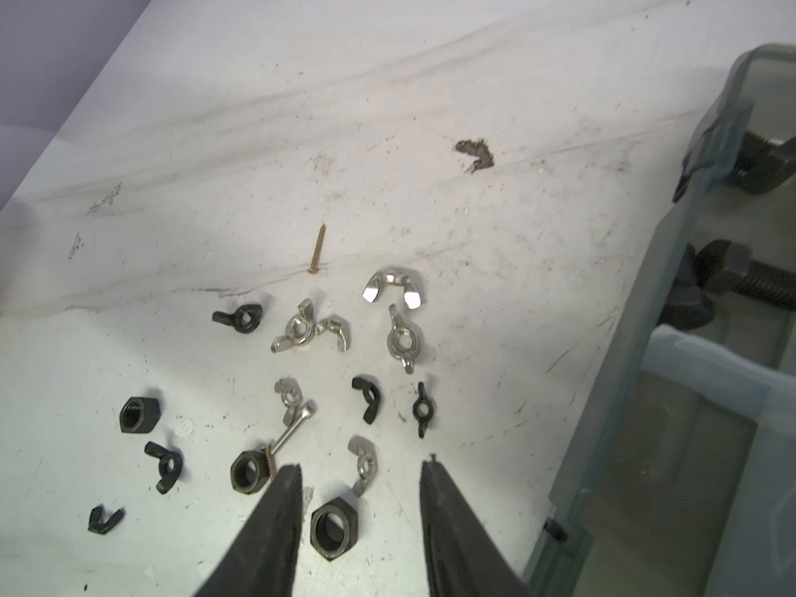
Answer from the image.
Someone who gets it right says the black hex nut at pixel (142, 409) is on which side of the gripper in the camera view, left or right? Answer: Left.
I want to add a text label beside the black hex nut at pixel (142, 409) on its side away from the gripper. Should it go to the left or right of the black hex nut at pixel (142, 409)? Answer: Left.
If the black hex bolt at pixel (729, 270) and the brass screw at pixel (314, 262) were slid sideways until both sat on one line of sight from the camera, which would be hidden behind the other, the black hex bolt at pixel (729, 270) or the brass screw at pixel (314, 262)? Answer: The brass screw.
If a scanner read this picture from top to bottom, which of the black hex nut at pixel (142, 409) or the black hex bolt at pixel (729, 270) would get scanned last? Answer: The black hex nut.
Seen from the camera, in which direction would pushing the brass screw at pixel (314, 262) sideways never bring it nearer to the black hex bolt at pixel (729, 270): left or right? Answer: Left.
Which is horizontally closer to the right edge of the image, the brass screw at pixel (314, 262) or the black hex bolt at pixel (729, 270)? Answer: The black hex bolt.
